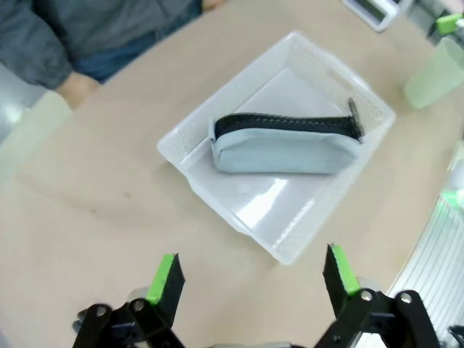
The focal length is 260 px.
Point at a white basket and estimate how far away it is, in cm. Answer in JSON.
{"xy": [297, 80], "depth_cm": 43.2}
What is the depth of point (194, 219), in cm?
36.1
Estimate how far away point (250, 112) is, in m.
0.396
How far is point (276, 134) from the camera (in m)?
0.291
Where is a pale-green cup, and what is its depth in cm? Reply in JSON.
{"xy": [442, 74], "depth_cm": 34.9}
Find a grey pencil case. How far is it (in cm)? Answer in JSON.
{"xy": [250, 143], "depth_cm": 31.2}
